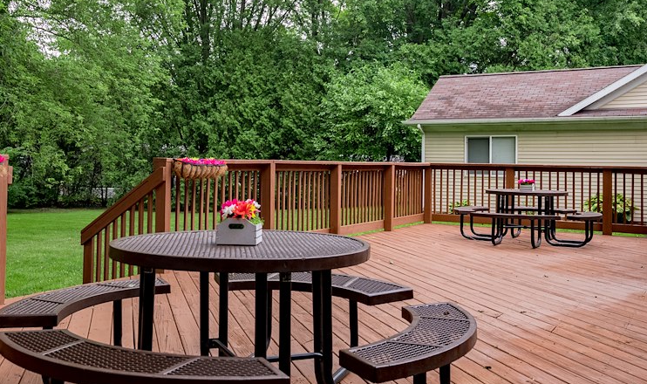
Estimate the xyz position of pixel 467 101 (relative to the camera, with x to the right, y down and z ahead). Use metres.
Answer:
(3.35, -2.11, 13.82)

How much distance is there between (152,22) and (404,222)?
12.8 metres

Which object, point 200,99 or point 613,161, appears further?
point 200,99

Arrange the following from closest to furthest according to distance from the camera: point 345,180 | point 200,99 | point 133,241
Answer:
point 133,241, point 345,180, point 200,99

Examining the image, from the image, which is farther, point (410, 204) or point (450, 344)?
point (410, 204)

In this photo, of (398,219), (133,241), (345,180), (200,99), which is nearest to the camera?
(133,241)

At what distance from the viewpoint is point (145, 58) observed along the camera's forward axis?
568 inches

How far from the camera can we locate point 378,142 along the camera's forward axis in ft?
52.8

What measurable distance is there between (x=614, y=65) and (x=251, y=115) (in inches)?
457

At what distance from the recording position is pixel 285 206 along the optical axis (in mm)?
6454

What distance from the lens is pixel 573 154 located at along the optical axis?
12574 mm

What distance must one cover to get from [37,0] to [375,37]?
12189mm

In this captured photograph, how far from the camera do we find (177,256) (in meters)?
1.83

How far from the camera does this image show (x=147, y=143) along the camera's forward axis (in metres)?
17.7

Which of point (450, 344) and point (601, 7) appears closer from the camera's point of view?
point (450, 344)

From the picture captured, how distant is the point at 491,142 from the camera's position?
1322 cm

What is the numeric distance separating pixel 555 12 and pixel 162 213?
17.0 meters

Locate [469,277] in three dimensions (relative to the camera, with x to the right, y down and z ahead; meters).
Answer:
(1.25, 0.74, 5.04)

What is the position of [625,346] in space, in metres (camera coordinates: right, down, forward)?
(1.58, 0.82, 3.15)

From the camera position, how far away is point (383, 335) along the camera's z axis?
3206mm

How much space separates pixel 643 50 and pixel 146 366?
67.2ft

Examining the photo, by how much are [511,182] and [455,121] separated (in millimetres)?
3589

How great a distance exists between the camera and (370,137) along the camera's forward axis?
1604 cm
